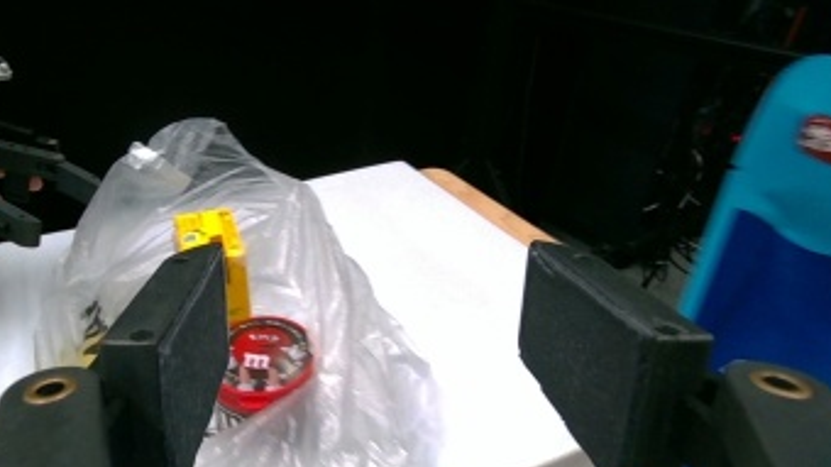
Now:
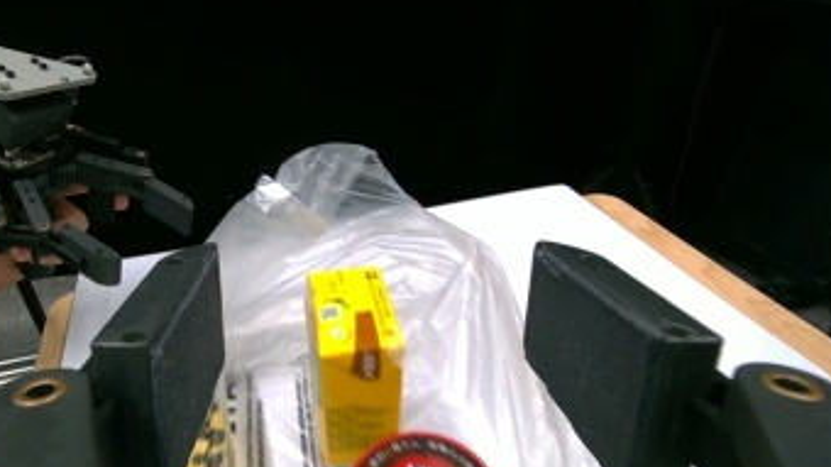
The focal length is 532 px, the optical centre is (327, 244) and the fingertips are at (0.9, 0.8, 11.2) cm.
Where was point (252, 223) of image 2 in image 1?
[128, 181]
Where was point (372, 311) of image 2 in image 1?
[222, 235]
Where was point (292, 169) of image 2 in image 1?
[159, 140]
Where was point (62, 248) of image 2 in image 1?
out of view
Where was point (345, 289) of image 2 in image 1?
[203, 223]
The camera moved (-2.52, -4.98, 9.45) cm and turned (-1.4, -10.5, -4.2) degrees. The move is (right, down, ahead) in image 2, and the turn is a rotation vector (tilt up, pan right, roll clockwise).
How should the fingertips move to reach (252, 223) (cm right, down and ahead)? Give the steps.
Match in image 1: (128, 181)
Lens distortion: small
With the camera's turn undone = (128, 181) rotated by (1.4, 10.5, 4.2) degrees = (238, 161)
Parallax in y = 161 - 223 = -62 px
Pixels from centre = 161 - 244 = -83 px
Depth = (focal length * move down - pixels from centre * move ahead) / parallax = (532 * (-4.98) - (-83) * 9.45) / (-62) = (-2649.36 - (-784.35)) / (-62) = -1865.01 / (-62) = 30.1 cm
Right of the camera = (x - centre x) * depth / focal length = (252 - 327) * 30.1 / 532 = -4.2 cm
Down from the camera = (y - centre y) * depth / focal length = (223 - 244) * 30.1 / 532 = -1.2 cm
Offset = (right, down, depth) - fingertips = (-4.2, -1.2, 30.1) - (0.9, 0.8, 11.2) = (-5.1, -2.0, 18.9) cm
Between the fingers? no
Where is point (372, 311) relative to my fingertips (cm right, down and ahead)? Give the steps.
Match in image 1: (222, 235)
Lens distortion: small
With the camera's turn undone = (222, 235) rotated by (1.4, 10.5, 4.2) degrees = (322, 218)
Parallax in y = 218 - 311 = -93 px
Pixels from centre = 218 - 244 = -26 px
Depth = (focal length * move down - pixels from centre * move ahead) / parallax = (532 * (-4.98) - (-26) * 9.45) / (-93) = (-2649.36 - (-245.7)) / (-93) = -2403.66 / (-93) = 25.8 cm
Right of the camera = (x - centre x) * depth / focal length = (372 - 327) * 25.8 / 532 = 2.2 cm
Down from the camera = (y - centre y) * depth / focal length = (311 - 244) * 25.8 / 532 = 3.2 cm
Offset = (right, down, depth) - fingertips = (2.2, 3.2, 25.8) - (0.9, 0.8, 11.2) = (1.3, 2.4, 14.6) cm
Between the fingers? no
